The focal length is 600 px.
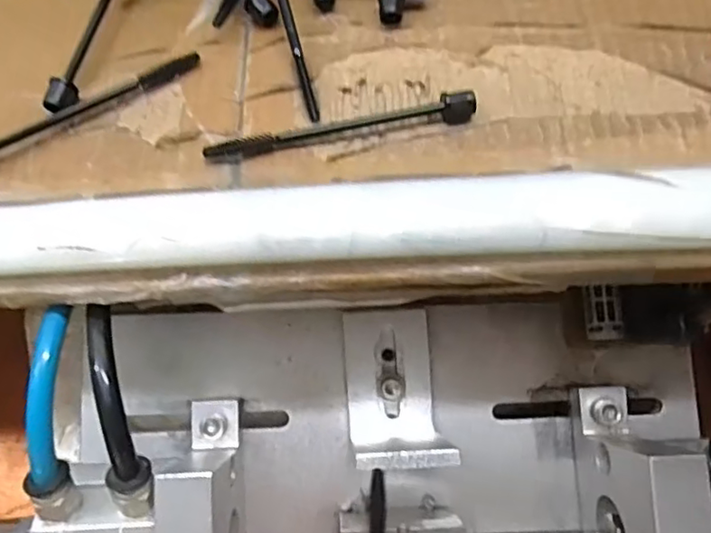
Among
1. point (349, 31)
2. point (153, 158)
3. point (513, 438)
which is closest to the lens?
point (153, 158)

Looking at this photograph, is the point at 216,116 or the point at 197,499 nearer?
the point at 197,499

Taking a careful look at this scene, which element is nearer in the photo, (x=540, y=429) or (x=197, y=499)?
(x=197, y=499)

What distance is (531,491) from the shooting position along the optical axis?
268 millimetres

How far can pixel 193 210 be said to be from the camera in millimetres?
198

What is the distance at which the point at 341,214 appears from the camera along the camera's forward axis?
0.638 feet

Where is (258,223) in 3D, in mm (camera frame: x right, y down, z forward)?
(-32, -14, 196)

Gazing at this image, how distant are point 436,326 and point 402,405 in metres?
0.039

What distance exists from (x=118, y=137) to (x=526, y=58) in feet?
0.527

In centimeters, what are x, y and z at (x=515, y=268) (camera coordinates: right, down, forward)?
(5.3, 0.1, 20.1)

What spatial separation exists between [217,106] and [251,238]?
0.070 meters

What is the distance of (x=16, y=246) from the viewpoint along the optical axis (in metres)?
0.193

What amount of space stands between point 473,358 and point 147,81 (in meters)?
0.183

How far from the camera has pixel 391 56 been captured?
242 millimetres

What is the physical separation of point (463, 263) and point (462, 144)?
1.95 inches

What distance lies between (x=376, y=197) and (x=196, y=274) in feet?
0.214

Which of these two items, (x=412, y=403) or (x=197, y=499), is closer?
(x=197, y=499)

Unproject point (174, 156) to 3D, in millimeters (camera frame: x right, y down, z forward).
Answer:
(-67, -41, 223)

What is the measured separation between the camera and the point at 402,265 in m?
0.198

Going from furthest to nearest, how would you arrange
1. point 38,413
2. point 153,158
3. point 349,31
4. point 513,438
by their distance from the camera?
1. point 513,438
2. point 349,31
3. point 153,158
4. point 38,413

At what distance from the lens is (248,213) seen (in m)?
0.197

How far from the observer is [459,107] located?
221mm

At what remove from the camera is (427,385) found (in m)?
0.267
